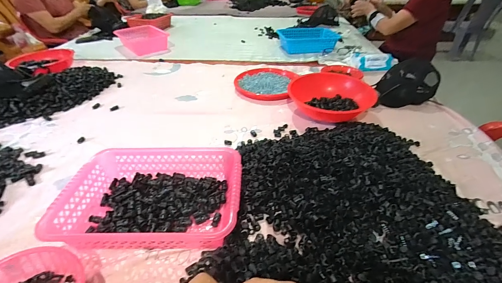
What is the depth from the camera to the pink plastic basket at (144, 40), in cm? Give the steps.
Opposite edges: (121, 42), (168, 35)
Physical size across the view ~ 26.8 cm
Size in the image = sqrt((168 - 121)**2 + (42 - 35)**2) = 48 px
Focal length ~ 250 px
Distance from the camera = focal length * physical size / size in the image = 250 * 26.8 / 48 = 139.6 cm
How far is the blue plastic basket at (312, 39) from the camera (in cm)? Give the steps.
Opposite edges: (278, 38), (340, 37)
Physical size across the view ~ 33.7 cm
Size in the image = sqrt((340 - 278)**2 + (38 - 37)**2) = 62 px
Distance from the camera = focal length * physical size / size in the image = 250 * 33.7 / 62 = 135.9 cm
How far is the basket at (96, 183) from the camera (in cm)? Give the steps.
Opposite edges: (37, 222), (236, 222)
Physical size across the view ~ 38.3 cm
Size in the image = 236 - 37 = 199 px
Distance from the camera = focal length * physical size / size in the image = 250 * 38.3 / 199 = 48.1 cm
